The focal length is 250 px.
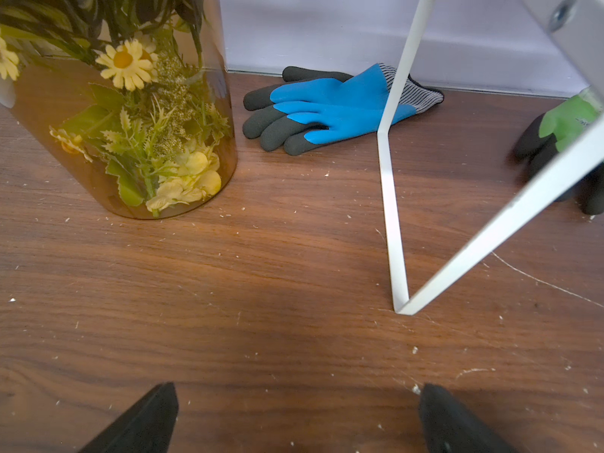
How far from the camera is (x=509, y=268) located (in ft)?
0.725

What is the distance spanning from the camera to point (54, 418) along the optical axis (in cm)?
13.8

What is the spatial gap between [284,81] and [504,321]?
1.106ft

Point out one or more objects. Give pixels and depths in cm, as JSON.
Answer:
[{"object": "flower vase", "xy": [125, 137], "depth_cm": 16.5}, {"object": "blue glove", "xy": [337, 101], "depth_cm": 30.0}, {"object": "green glove", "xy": [572, 122], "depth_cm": 29.2}]

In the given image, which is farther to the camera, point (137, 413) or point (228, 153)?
point (228, 153)

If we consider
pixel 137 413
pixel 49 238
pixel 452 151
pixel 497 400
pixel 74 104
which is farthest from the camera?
pixel 452 151

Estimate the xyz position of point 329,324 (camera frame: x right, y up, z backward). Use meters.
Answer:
(0.019, -0.067, -0.182)

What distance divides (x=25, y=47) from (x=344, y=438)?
251 millimetres

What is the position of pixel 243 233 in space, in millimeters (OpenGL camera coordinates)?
(-52, -6, -219)

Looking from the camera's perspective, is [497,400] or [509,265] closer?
[497,400]

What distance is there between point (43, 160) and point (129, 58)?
20.3cm

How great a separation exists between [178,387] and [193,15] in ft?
0.688

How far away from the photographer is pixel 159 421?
73mm

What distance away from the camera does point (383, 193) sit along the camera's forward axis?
25.4 cm

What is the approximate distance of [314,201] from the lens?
0.804 ft

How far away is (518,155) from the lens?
11.69 inches

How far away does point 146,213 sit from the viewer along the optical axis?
214 mm

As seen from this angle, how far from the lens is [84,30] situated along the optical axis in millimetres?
123
